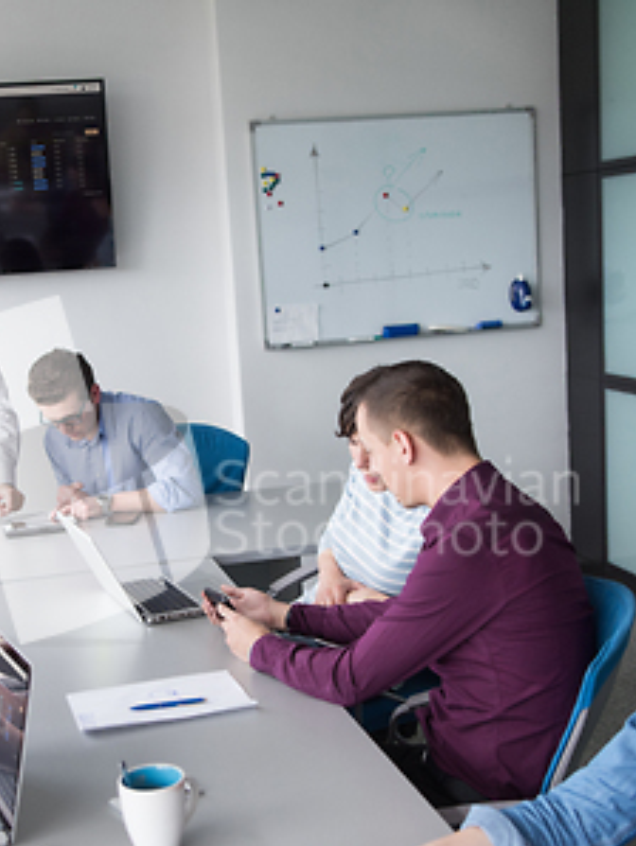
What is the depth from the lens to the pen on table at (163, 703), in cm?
183.3
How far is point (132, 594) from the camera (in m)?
2.39
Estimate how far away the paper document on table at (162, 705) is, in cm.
185.5
